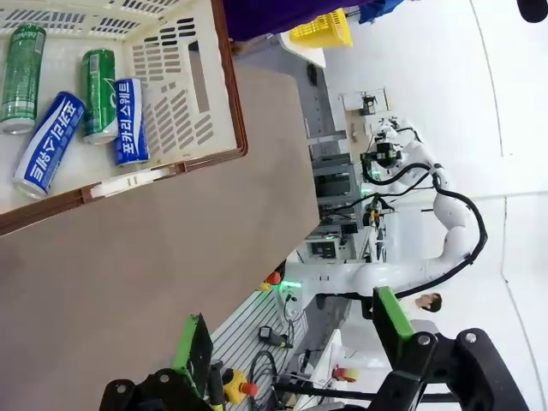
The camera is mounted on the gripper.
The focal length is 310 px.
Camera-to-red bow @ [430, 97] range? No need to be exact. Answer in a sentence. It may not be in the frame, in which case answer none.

none

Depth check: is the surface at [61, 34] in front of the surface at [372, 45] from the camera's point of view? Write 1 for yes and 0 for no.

1

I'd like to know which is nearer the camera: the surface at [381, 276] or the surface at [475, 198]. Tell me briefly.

the surface at [381, 276]

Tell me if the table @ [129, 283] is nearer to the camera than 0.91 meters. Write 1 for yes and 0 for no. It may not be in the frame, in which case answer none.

1

